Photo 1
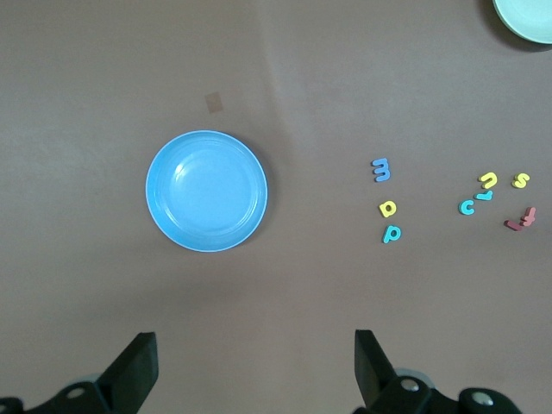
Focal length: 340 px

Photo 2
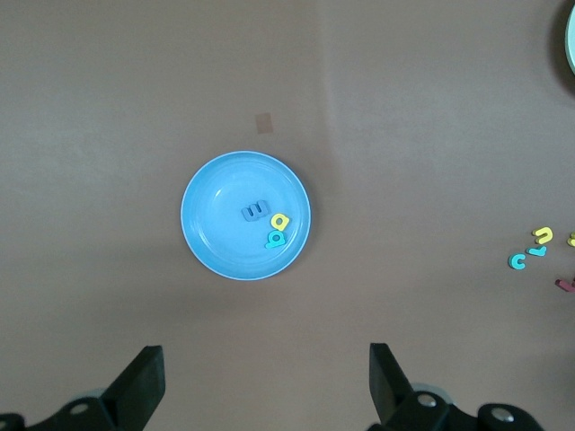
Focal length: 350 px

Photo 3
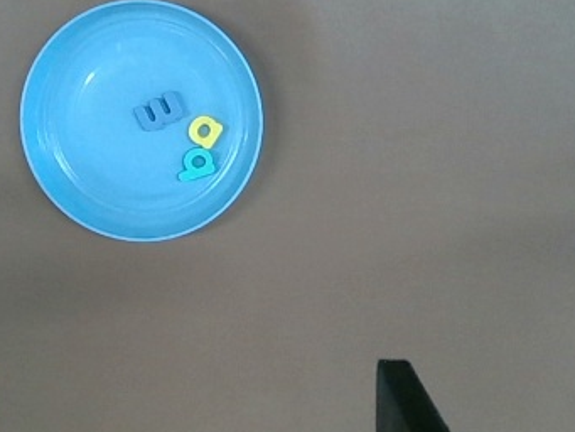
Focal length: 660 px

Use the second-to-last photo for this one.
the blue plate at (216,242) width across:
19.9 cm
